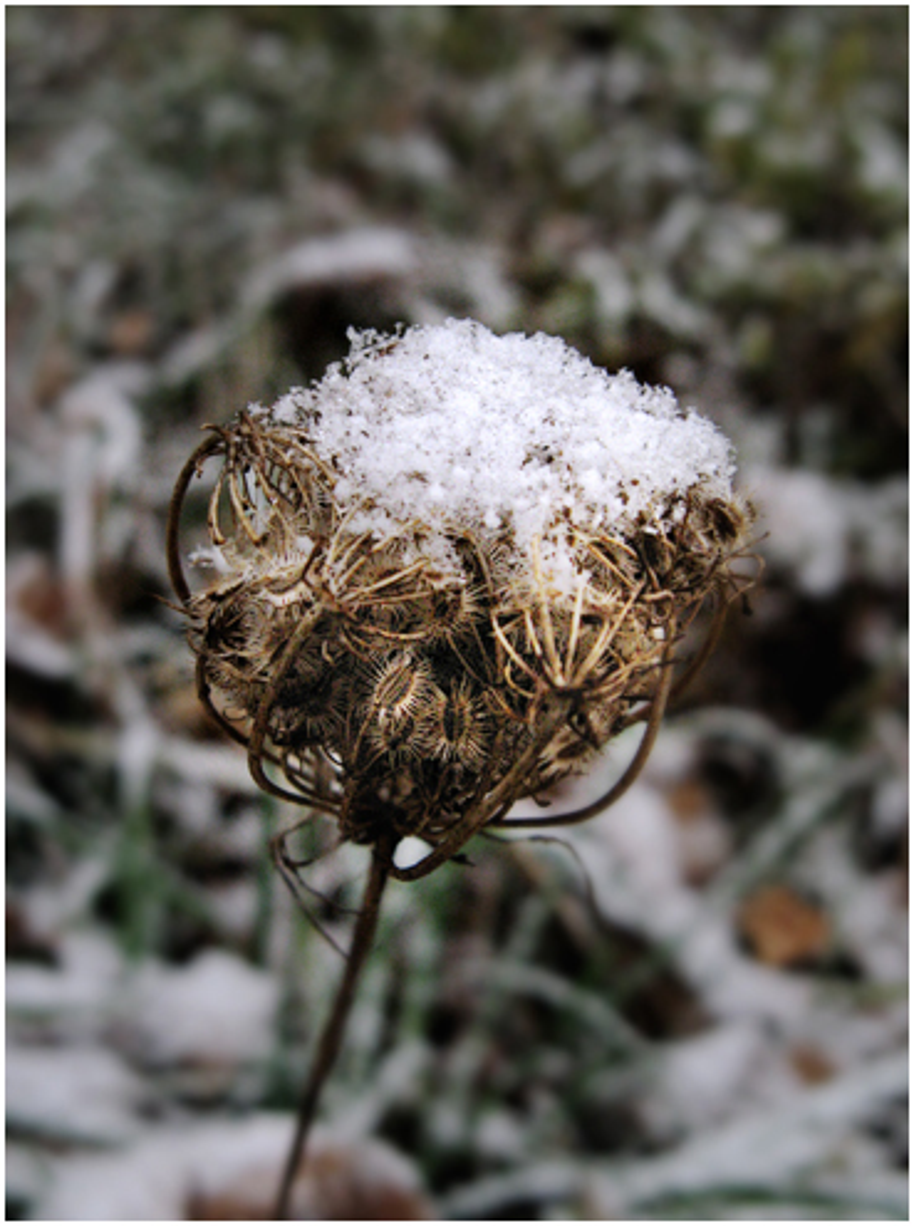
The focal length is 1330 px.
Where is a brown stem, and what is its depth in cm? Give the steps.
Pixel: (338, 1021)
Edge pixels: (278, 1219), (387, 843)
Size in pixels = sqrt((387 - 278)**2 + (1219 - 843)**2) = 391 px
Actual size ~ 2.7 cm
Depth = focal length * actual size / size in pixels = 1330 * 2.7 / 391 = 9.2 cm
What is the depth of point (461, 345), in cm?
8.0
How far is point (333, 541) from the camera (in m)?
0.074
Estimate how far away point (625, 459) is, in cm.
7.6
